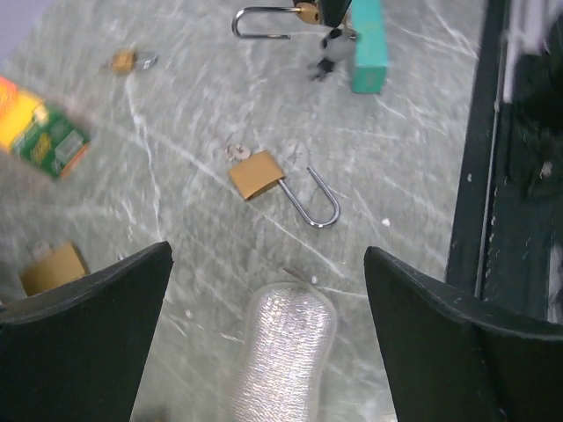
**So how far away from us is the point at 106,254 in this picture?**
approximately 41.0 cm

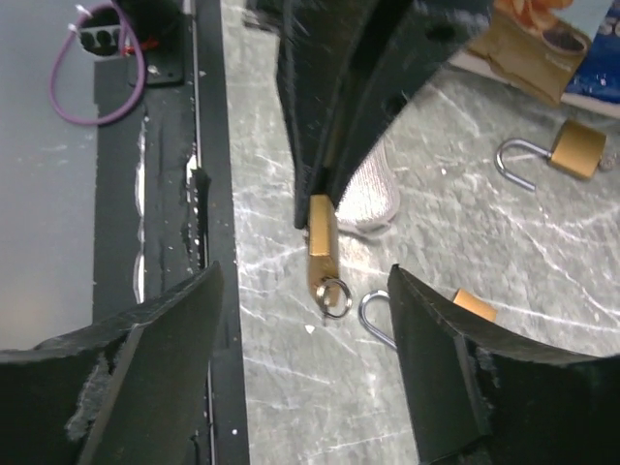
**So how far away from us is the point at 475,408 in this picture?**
approximately 6.5 cm

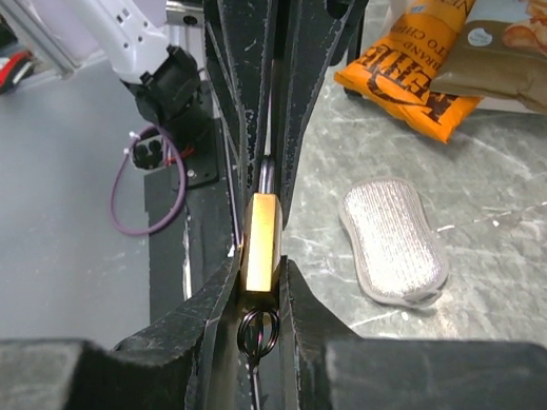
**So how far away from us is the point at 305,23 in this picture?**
approximately 12.6 cm

